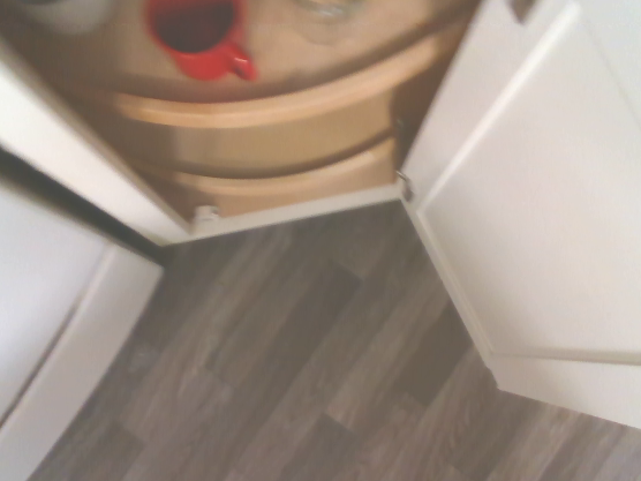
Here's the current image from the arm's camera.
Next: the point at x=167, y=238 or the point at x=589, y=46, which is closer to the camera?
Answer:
The point at x=589, y=46
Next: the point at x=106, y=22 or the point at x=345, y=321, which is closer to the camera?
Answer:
The point at x=106, y=22
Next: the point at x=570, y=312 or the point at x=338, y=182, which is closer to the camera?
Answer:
The point at x=570, y=312
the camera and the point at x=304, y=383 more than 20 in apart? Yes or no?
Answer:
Yes
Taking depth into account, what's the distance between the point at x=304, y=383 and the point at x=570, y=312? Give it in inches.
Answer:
22.0 in
